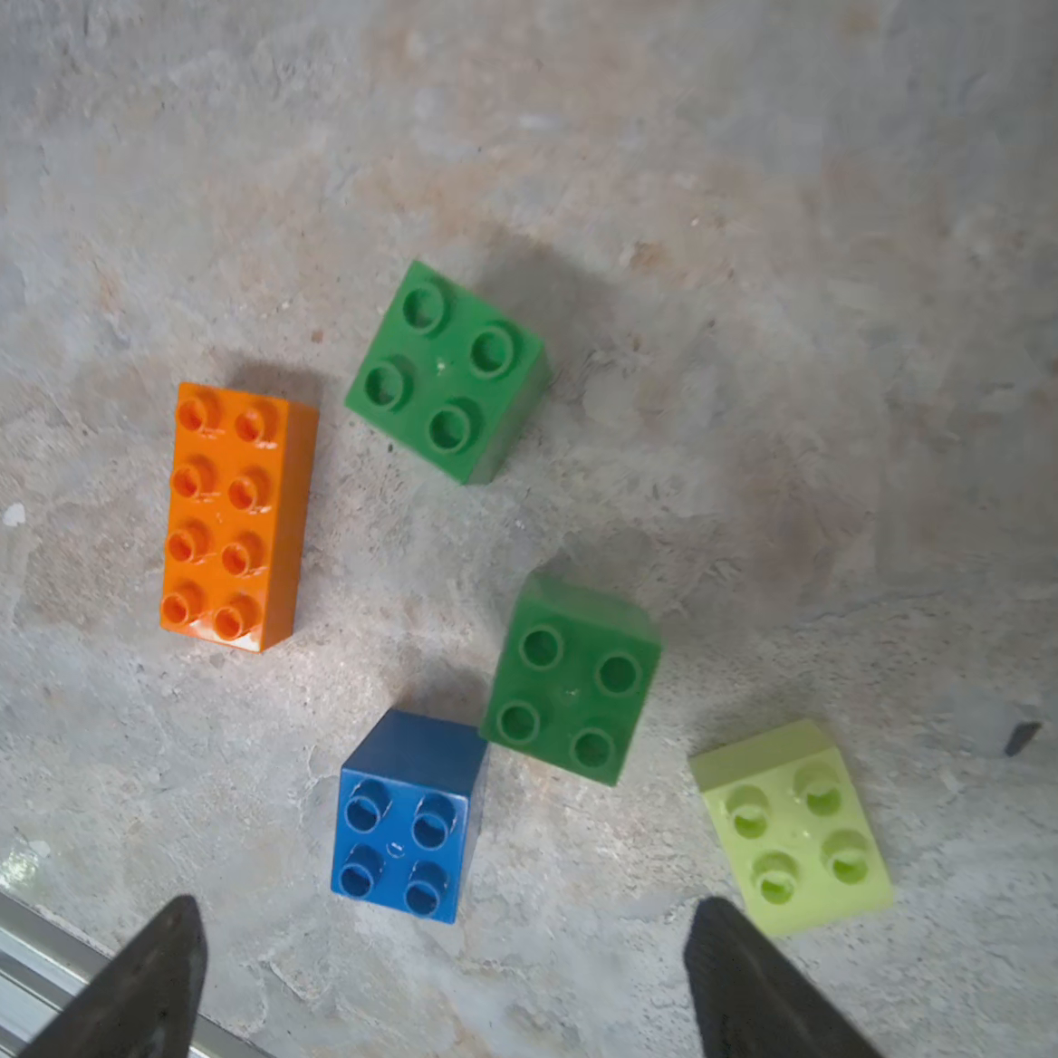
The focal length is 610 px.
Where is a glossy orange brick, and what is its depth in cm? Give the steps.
Location: (246, 439)
Edge pixels: (219, 642), (249, 394)
Size in pixels = √((249 − 219)² + (642 − 394)²) = 250 px
Physical size ≈ 6.1 cm
Depth = focal length × physical size / size in pixels = 610 × 6.1 / 250 = 14.9 cm
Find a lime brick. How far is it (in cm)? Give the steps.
Location: (777, 786)
Edge pixels: (728, 856), (860, 803)
Size in pixels = √((860 − 728)² + (856 − 803)²) = 142 px
Physical size ≈ 3.1 cm
Depth = focal length × physical size / size in pixels = 610 × 3.1 / 142 = 13.3 cm
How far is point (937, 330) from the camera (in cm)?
13.9
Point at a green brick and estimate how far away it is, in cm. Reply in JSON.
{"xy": [451, 382], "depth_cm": 12.7}
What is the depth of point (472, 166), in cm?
15.6
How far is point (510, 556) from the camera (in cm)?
16.8
